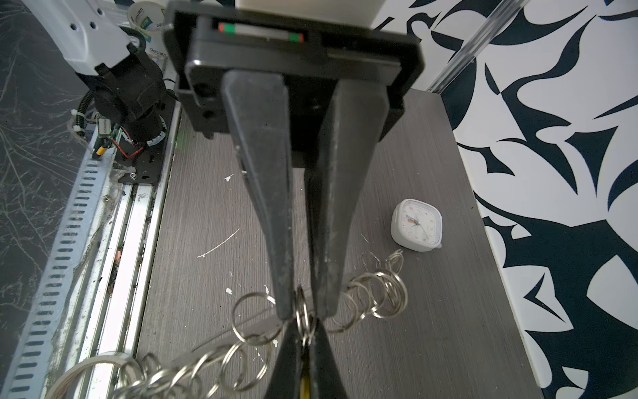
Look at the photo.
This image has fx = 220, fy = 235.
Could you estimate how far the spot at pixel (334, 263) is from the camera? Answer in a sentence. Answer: Seen from the camera, the spot at pixel (334, 263) lies at a depth of 81 mm.
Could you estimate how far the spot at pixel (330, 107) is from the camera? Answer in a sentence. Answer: Seen from the camera, the spot at pixel (330, 107) lies at a depth of 87 mm.
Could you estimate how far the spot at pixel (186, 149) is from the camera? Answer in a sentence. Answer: Seen from the camera, the spot at pixel (186, 149) lies at a depth of 432 mm.
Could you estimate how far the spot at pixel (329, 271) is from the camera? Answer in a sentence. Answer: Seen from the camera, the spot at pixel (329, 271) lies at a depth of 81 mm.
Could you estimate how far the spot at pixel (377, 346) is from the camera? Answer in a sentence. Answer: Seen from the camera, the spot at pixel (377, 346) lies at a depth of 387 mm.
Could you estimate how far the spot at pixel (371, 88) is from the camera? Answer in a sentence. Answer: Seen from the camera, the spot at pixel (371, 88) lies at a depth of 82 mm.
